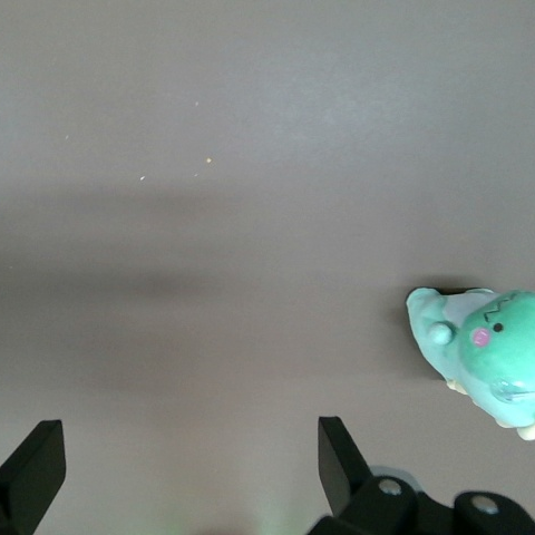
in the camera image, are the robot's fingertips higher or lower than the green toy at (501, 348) The robot's fingertips are lower in the camera image.
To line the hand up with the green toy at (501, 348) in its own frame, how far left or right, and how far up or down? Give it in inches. Move 10.1in right and 1.3in down.
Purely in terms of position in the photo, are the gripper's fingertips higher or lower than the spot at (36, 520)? In the photo, the gripper's fingertips appear higher than the spot at (36, 520).
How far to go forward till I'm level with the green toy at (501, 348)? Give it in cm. 20.3cm from the fingertips.
